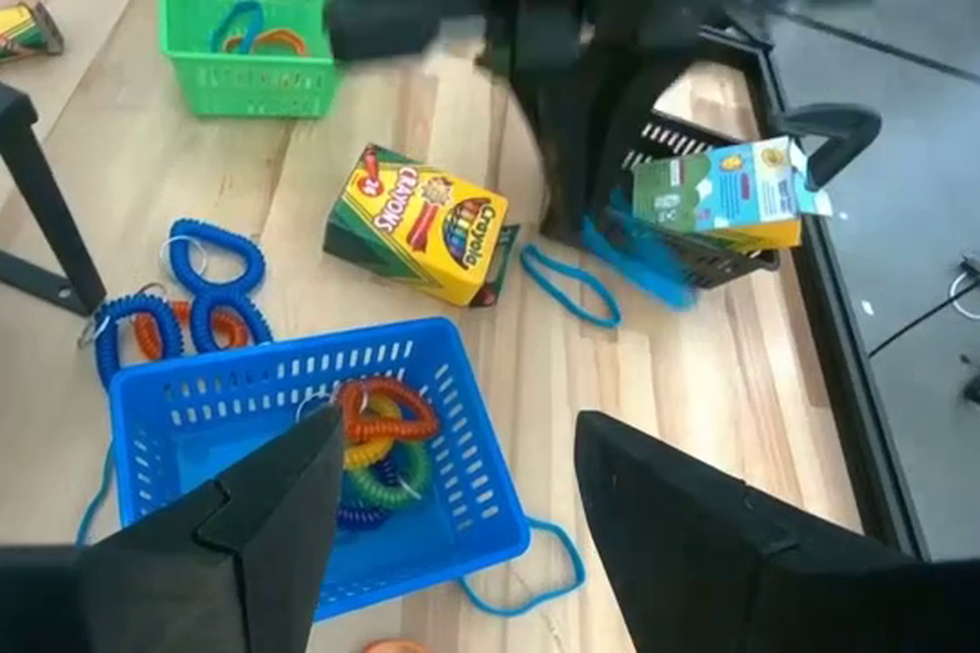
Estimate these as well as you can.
Q: Measuring the blue coil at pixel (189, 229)'s sideways offset from the gripper along the camera's right-to-left axis, is it positive or negative?
1. negative
2. positive
A: 2.
Q: If one sentence says the blue coil is not left of centre and another says the blue coil is not right of centre, which sentence is correct, the second or the first?
1. the first
2. the second
A: 2.
